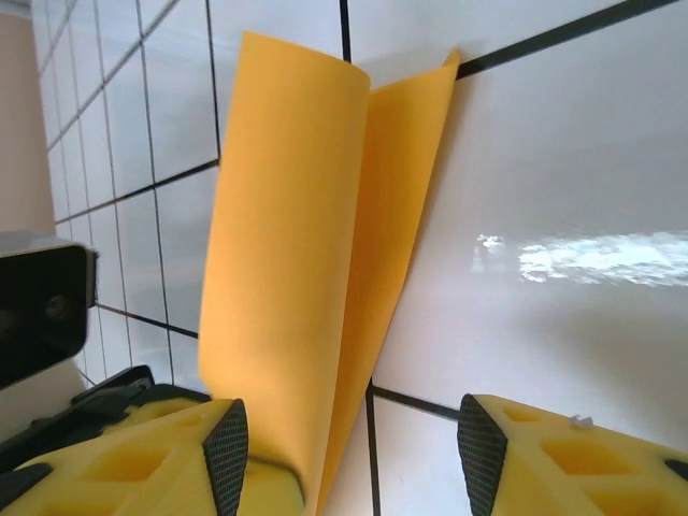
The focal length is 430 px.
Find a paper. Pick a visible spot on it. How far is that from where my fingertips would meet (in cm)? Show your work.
Where the fingertips would meet: pixel (353, 419), depth ≈ 9.3 cm
Paper: pixel (328, 158), depth ≈ 10.8 cm
Ahead = object depth − fingertip depth = 10.8 − 9.3 = 1.5 cm
Right of the fingertips ≈ -0.6 cm
Down from the fingertips ≈ -6.1 cm
Total distance = √(ahead² + right² + down²) = √(1.5² + (-0.6)² + (-6.1)²) = 6.3 cm
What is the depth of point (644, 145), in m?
0.088
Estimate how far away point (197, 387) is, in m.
0.275
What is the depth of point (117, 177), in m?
0.358
